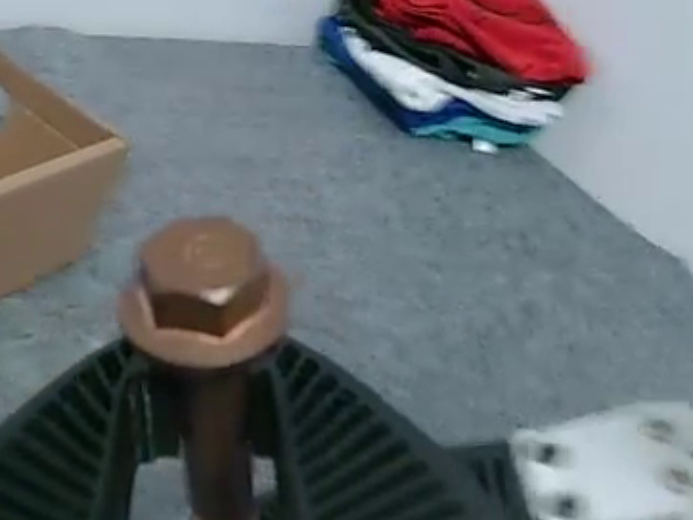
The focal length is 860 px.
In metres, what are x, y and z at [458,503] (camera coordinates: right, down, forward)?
(0.011, 0.025, 0.093)

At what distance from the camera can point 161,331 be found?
0.374 ft

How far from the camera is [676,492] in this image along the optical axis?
5.91 inches

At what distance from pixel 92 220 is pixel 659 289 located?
438 mm

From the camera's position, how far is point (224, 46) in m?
0.659

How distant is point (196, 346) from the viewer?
0.372 feet

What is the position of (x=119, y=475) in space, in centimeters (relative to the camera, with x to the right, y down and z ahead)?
(-2.7, 2.6, 10.4)

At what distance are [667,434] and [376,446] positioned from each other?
78 millimetres

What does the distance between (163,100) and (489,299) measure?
241mm

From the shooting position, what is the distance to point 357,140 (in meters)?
0.630

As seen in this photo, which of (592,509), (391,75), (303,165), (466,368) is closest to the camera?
(592,509)

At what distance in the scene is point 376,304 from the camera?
47.7cm

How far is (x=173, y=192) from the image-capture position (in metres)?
0.472

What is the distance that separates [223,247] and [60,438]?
0.104ft

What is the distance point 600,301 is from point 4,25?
43.3 cm

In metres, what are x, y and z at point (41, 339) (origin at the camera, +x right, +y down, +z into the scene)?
(-0.126, 0.033, 0.350)

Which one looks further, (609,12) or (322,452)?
(609,12)

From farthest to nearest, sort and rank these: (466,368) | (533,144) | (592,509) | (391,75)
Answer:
(533,144) > (391,75) > (466,368) > (592,509)

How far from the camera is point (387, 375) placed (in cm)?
43.6

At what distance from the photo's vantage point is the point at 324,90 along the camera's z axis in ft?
2.217

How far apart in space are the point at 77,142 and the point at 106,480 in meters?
0.307

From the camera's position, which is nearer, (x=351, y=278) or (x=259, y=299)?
(x=259, y=299)

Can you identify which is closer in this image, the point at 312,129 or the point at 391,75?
the point at 312,129
